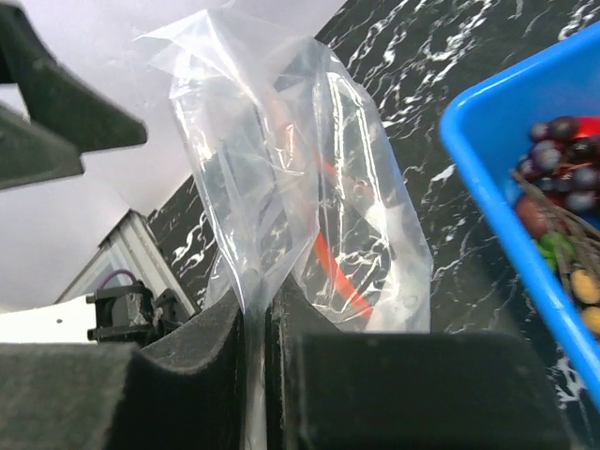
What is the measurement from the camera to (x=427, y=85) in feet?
1.85

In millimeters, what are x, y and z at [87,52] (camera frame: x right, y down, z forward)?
(-308, -250, 574)

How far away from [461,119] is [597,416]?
0.27 meters

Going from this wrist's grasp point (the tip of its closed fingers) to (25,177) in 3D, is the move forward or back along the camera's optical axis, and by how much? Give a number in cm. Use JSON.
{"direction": "forward", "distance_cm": 3.3}

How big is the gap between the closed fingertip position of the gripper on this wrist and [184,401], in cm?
10.0

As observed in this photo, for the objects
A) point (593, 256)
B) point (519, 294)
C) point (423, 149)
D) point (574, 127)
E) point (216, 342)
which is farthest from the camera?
point (423, 149)

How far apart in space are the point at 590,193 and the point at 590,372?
0.496 feet

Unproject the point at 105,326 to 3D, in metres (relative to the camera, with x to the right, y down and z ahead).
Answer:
(-0.215, 0.112, 0.437)

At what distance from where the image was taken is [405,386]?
32 millimetres

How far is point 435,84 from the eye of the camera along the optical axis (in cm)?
55.8

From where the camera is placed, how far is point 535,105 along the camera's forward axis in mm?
383

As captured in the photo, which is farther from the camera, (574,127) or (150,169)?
(150,169)

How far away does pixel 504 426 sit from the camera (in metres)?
0.03

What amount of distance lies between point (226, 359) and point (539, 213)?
1.181 ft

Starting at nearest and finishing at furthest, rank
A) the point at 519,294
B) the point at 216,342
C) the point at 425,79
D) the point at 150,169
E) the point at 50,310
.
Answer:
1. the point at 216,342
2. the point at 519,294
3. the point at 50,310
4. the point at 425,79
5. the point at 150,169

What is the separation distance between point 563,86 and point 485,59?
188mm

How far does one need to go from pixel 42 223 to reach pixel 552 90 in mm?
739

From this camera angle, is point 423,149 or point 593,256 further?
point 423,149

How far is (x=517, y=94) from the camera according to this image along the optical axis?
0.37 meters

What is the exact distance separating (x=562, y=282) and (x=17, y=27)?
407mm

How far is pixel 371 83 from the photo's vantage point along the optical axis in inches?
24.20

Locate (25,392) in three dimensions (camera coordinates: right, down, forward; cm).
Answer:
(-2.1, 1.3, 3.0)

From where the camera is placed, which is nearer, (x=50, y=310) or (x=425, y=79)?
(x=50, y=310)

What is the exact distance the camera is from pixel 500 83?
36.4 centimetres

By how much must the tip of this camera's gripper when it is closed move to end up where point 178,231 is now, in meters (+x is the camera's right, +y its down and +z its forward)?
(-0.191, -0.008, 0.528)

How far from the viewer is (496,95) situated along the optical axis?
1.211 ft

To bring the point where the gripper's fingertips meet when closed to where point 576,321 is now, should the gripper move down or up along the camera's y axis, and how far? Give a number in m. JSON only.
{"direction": "down", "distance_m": 0.042}
